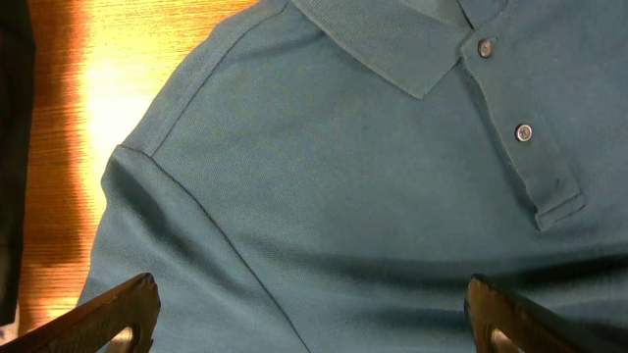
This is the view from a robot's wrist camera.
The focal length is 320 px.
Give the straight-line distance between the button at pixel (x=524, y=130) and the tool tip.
0.192 m.
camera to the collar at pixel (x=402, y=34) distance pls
0.208 m.
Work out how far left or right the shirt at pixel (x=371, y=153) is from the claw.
0.039 m to the right.
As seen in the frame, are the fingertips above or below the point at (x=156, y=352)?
Above.
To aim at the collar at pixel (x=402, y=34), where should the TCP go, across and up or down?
0.058 m to the right / 0.065 m up.
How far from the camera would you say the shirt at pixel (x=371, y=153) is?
0.213 m.
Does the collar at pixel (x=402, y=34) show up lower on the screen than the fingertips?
No.
